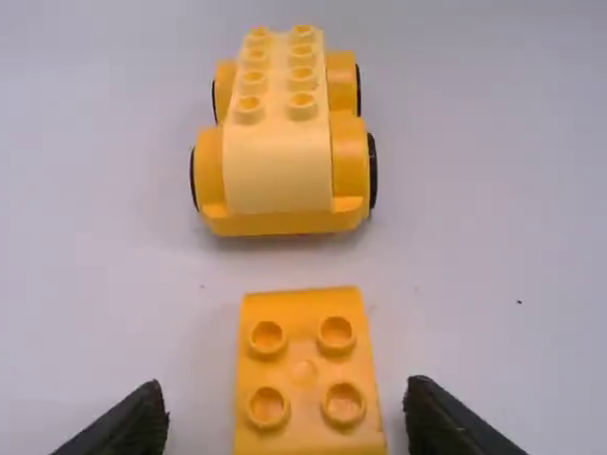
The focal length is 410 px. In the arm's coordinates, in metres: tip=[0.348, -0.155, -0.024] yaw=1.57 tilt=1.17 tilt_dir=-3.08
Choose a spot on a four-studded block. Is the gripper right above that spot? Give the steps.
Four-studded block: at (304, 376)
Where the gripper would land: (286, 400)
Gap right in the image ~ 0.005 m
Gap up in the image ~ 0.002 m
Image right, in the arm's axes = (cos(yaw), sin(yaw)) = (cos(1.57), sin(1.57)) = (0.001, 1.000)
Image up, in the arm's axes = (-sin(yaw), cos(yaw)) = (-1.000, 0.001)
Move = gap right * image right + gap up * image up = 0.005 * (0.001, 1.000) + 0.002 * (-1.000, 0.001) = (-0.002, 0.005) m
Target = tip + move = (0.348, -0.155) + (-0.002, 0.005) = (0.346, -0.150) m
Length of the move = sqrt((-0.002)**2 + 0.005**2) = 0.005 m
Lined up (within 0.02 m)? 0.005 < 0.02, so yes
